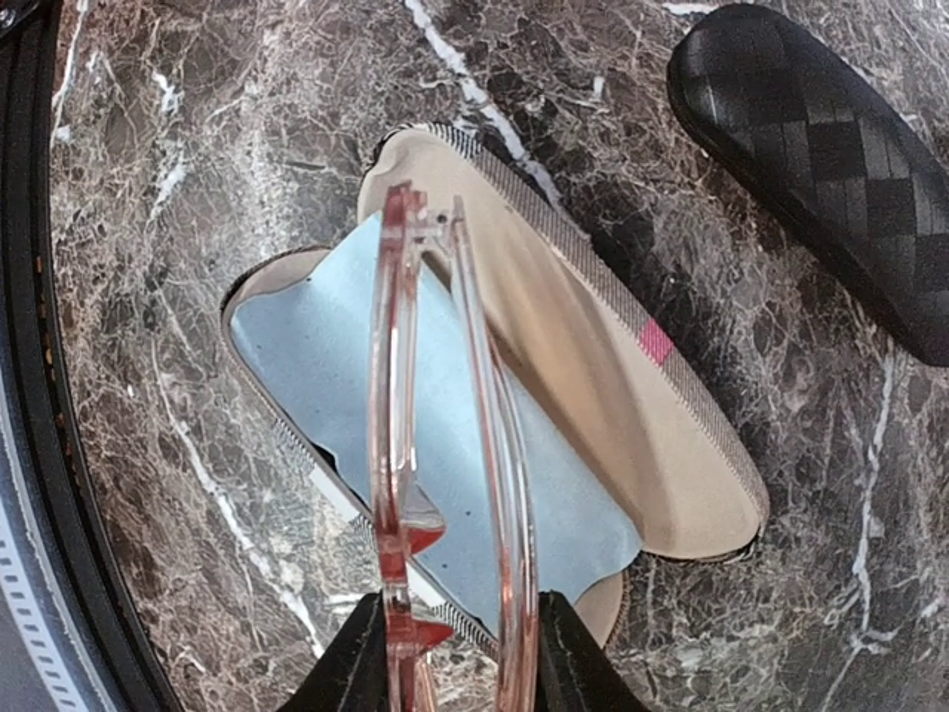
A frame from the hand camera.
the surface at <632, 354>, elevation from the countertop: 2 in
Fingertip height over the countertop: 3 in
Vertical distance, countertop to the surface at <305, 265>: 1 in
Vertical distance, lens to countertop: 7 in
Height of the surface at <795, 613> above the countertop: 0 in
